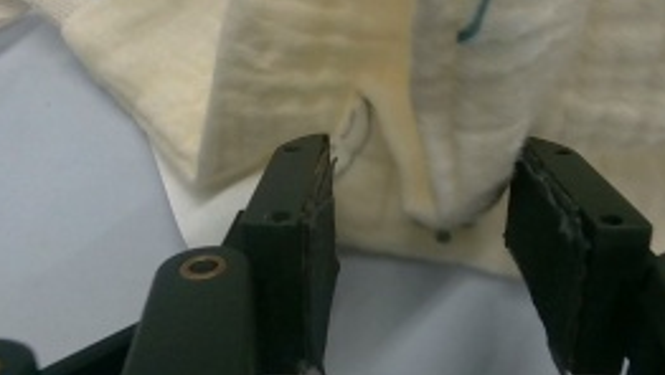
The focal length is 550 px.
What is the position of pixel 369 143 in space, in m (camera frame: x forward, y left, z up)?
(0.108, -0.007, 0.009)

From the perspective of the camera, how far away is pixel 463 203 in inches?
3.87

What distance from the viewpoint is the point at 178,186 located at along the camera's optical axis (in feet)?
0.399

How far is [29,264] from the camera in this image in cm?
11.7

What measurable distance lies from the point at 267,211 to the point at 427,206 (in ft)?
0.115

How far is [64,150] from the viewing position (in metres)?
0.128

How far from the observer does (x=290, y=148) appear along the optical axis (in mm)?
103

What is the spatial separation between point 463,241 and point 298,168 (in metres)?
0.045

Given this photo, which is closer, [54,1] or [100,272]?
[100,272]

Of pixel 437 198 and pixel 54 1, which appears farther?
pixel 54 1

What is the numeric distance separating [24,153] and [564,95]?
11.5cm

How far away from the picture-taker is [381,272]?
0.118m

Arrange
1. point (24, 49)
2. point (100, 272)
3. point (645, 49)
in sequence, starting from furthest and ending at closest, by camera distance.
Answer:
point (24, 49) > point (100, 272) > point (645, 49)

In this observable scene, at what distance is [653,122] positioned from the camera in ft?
0.335

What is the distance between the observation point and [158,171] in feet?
0.415

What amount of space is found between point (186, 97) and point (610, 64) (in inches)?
3.55

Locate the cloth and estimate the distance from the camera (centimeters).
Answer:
[508,54], 8.5 centimeters

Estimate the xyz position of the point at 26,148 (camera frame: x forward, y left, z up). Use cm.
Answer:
(12.8, 6.7, 0.9)
